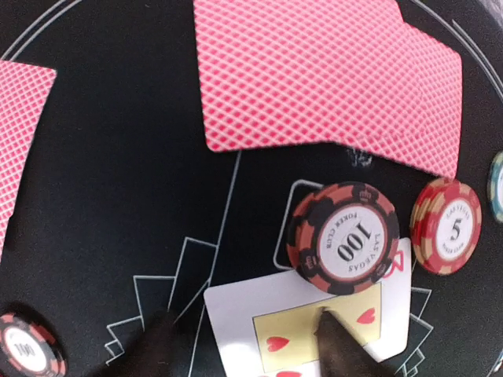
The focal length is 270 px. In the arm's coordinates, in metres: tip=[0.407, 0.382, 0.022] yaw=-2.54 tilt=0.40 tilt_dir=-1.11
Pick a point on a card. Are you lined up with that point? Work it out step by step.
Card: at (262, 317)
Going straight down, the gripper lands at: (244, 322)
Error right in the image ~ 0.007 m
Error up in the image ~ 0.001 m
Image right, in the arm's axes = (cos(yaw), sin(yaw)) = (cos(-2.54), sin(-2.54)) = (-0.824, -0.566)
Image up, in the arm's axes = (-sin(yaw), cos(yaw)) = (0.566, -0.824)
Move = error right * image right + error up * image up = 0.007 * (-0.824, -0.566) + 0.001 * (0.566, -0.824) = (-0.005, -0.005) m
Target = tip + move = (0.407, 0.382) + (-0.005, -0.005) = (0.402, 0.377) m
Length of the move = sqrt((-0.005)**2 + (-0.005)**2) = 0.007 m
Lined up (within 0.02 m)? 0.007 < 0.02, so yes
